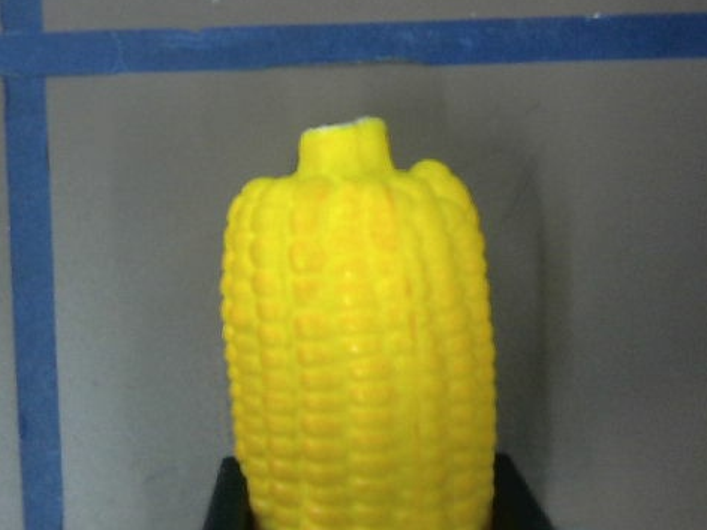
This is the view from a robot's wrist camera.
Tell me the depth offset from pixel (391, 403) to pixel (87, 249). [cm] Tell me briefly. Pixel (87, 249) is farther from the camera than pixel (391, 403) by 3.7 centimeters.
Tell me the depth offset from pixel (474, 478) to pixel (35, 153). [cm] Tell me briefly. Pixel (35, 153) is farther from the camera than pixel (474, 478) by 2.7 centimeters.
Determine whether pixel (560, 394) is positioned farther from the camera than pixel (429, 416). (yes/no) yes
